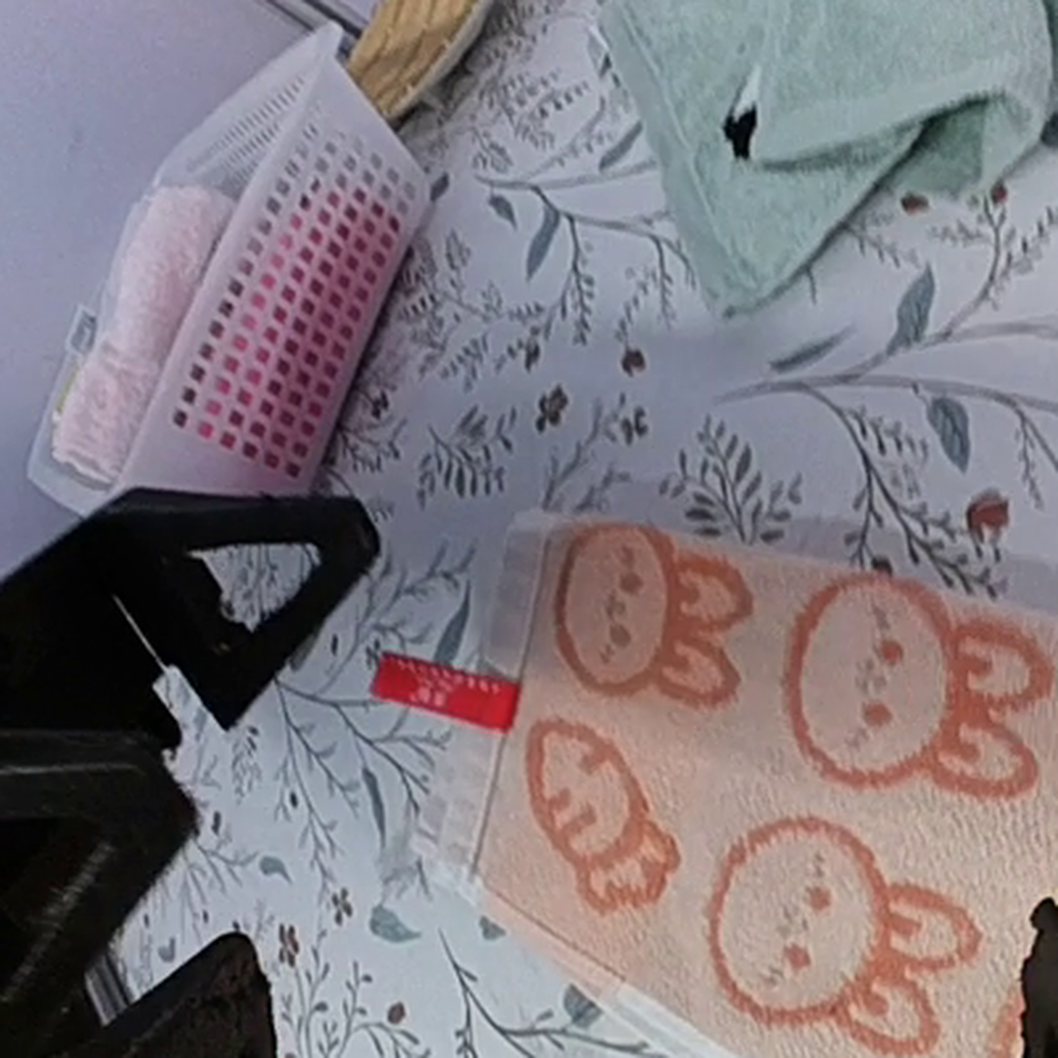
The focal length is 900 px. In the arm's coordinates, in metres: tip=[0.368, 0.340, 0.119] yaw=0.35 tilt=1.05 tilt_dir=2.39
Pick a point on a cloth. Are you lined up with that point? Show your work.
Cloth: at (787, 790)
Spot straight below the gripper: (959, 938)
Gap right in the image ≈ -0.039 m
Gap up in the image ≈ 0.039 m
Image right, in the arm's axes = (cos(yaw), sin(yaw)) = (cos(0.35), sin(0.35)) = (0.939, 0.343)
Image up, in the arm's axes = (-sin(yaw), cos(yaw)) = (-0.343, 0.939)
Move = gap right * image right + gap up * image up = -0.039 * (0.939, 0.343) + 0.039 * (-0.343, 0.939) = (-0.050, 0.023) m
Goal = tip + move = (0.368, 0.340) + (-0.050, 0.023) = (0.318, 0.363) m
Distance to move = sqrt((-0.050)^2 + 0.023^2) = 0.055 m
Lined up (within 0.02 m)? 0.055 >= 0.02, so no
